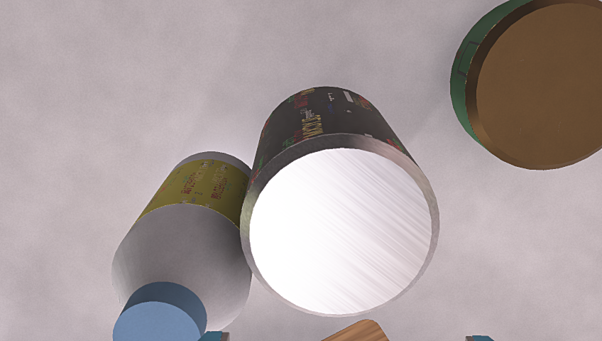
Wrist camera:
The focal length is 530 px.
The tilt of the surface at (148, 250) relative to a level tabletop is 59 degrees.
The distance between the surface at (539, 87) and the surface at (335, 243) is 13 cm.
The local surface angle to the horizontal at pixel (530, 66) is 0 degrees.
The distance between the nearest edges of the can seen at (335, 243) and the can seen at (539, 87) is 4 cm.
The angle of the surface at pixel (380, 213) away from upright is 90 degrees.
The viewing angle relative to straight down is 18 degrees.
